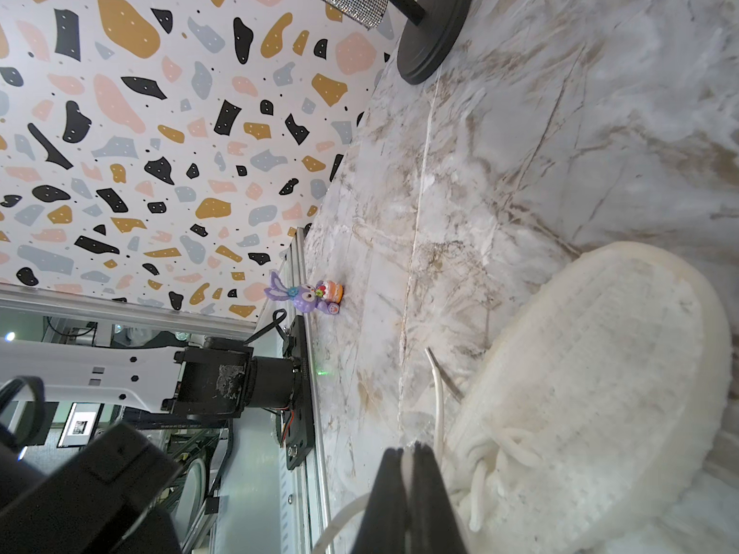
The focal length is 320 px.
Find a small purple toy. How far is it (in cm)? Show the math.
Position in the image: (322, 297)
Endpoints: (267, 287), (340, 301)
Size in the image = sqrt((340 - 267)^2 + (301 - 287)^2) = 74 px
Actual size ≈ 8.7 cm
Distance from the camera = focal length * actual size / size in the image = 320 * 8.7 / 74 = 37.6 cm
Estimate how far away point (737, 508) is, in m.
0.112
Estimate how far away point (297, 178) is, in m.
0.603
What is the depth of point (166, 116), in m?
0.489
